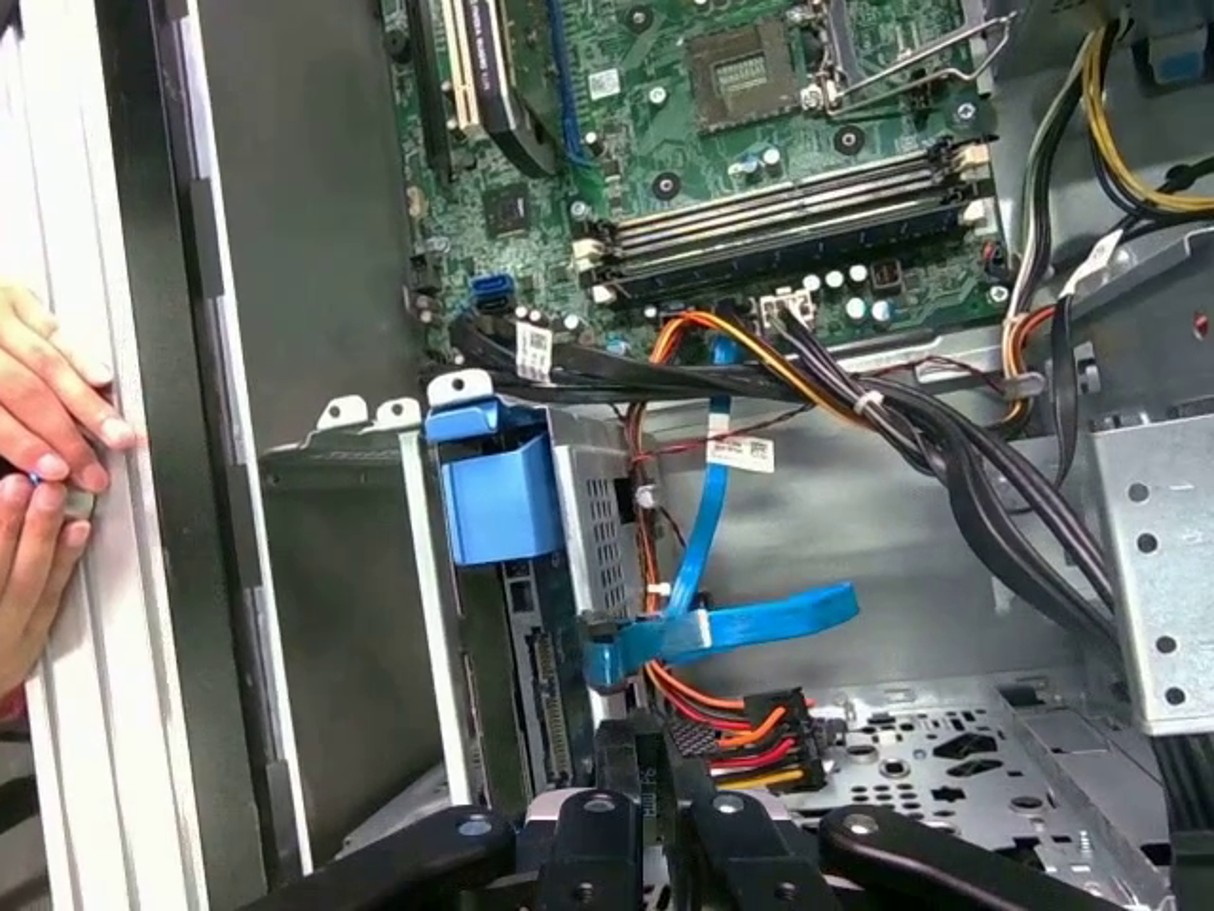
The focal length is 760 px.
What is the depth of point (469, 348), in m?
0.280
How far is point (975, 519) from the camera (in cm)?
20.0
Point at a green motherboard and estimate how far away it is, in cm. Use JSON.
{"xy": [693, 128], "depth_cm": 31.8}
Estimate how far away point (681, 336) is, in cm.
28.9
